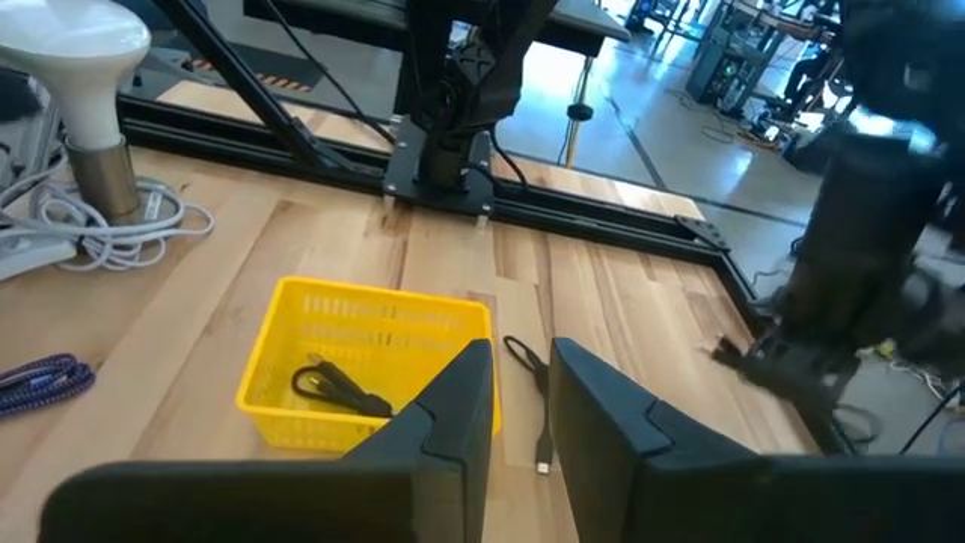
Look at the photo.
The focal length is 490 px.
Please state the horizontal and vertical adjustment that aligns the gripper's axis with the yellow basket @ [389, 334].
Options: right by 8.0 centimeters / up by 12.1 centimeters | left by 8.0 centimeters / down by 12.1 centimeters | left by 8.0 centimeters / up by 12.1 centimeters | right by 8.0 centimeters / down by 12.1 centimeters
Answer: left by 8.0 centimeters / down by 12.1 centimeters
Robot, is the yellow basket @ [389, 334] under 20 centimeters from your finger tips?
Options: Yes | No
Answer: No
